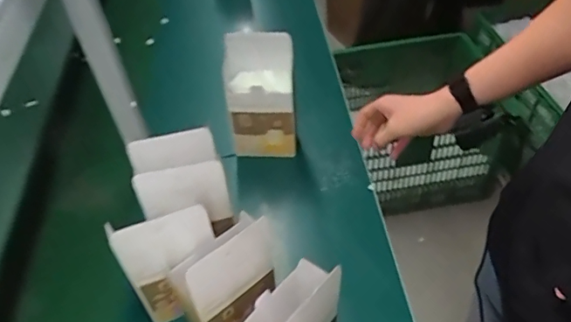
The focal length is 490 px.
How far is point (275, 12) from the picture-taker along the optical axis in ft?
4.900

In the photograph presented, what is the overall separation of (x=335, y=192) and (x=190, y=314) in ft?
1.154

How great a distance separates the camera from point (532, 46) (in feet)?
1.952

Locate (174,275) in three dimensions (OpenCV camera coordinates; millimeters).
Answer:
(-143, 147, 630)

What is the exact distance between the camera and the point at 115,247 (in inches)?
23.30

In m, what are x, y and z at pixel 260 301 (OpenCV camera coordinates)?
(-0.029, 0.164, 0.574)

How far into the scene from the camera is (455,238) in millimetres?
1665

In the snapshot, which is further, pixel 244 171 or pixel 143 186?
pixel 244 171

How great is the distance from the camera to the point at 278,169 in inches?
36.95

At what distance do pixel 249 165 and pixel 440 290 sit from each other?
946 mm

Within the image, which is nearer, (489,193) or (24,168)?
(24,168)

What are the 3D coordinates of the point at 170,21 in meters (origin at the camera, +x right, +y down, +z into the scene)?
(-0.334, -0.406, 1.426)

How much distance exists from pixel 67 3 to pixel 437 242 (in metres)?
1.360

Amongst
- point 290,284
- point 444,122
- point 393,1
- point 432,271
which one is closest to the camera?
point 290,284

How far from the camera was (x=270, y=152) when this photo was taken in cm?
93.8

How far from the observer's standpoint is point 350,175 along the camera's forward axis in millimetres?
925

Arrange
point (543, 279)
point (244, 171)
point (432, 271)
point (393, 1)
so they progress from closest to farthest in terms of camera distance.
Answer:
point (543, 279), point (244, 171), point (432, 271), point (393, 1)

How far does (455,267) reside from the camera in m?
1.612

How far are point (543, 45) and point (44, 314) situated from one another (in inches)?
32.59

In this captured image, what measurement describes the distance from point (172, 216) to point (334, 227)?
14.88 inches

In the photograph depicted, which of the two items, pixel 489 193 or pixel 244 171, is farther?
pixel 489 193

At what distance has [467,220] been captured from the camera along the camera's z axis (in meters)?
1.707

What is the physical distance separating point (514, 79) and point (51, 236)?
75.9cm
